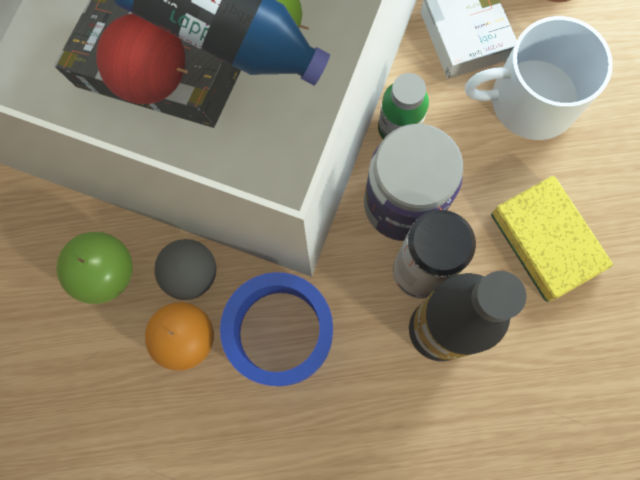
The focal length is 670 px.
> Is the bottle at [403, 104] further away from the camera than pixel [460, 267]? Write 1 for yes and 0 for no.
1
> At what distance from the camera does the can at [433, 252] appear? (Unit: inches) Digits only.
20.2
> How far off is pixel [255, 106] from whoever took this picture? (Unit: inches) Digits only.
26.9
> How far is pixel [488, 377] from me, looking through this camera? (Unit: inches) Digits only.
24.5
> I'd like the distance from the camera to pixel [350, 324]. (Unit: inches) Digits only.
25.0
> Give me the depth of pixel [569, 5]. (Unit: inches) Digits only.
27.9
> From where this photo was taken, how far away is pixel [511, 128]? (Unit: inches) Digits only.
26.4
